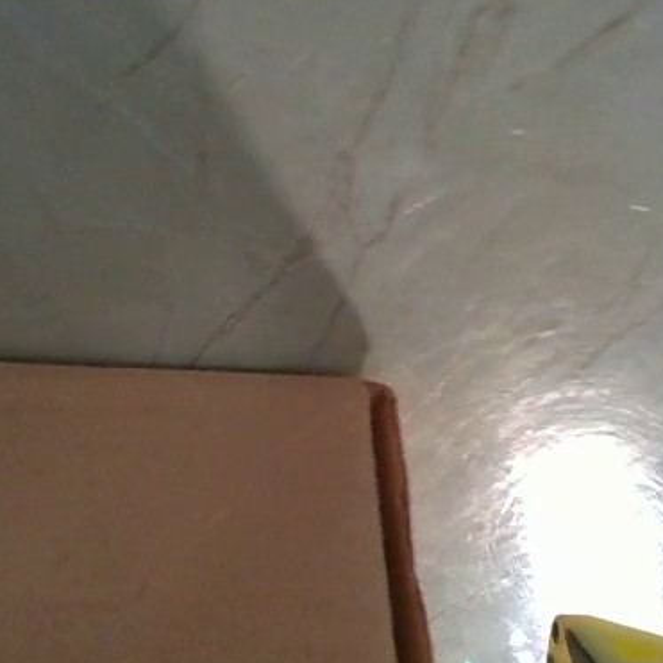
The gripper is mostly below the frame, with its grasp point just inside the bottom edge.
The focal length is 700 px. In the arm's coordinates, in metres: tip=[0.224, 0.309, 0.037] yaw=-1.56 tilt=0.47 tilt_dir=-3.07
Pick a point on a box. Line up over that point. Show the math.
Box: pixel (45, 551)
Spot straight below the gripper: (365, 481)
Offset right in the picture ≈ -0.031 m
Offset up in the picture ≈ 0.034 m (measured in the arm's xy plane; from this camera angle, the point appears below the landing spot)
Picture right, in the arm's axes = (cos(yaw), sin(yaw)) = (cos(-1.56), sin(-1.56)) = (0.011, -1.000)
Picture up, in the arm's axes = (-sin(yaw), cos(yaw)) = (1.000, 0.011)
Move = offset right * picture right + offset up * picture up = -0.031 * (0.011, -1.000) + 0.034 * (1.000, 0.011) = (0.034, 0.031) m
Goal = tip + move = (0.224, 0.309) + (0.034, 0.031) = (0.258, 0.340) m
Length of the move = sqrt(0.034^2 + 0.031^2) = 0.046 m
Lined up to begin with (within 0.02 m)? 0.046 >= 0.02, so no
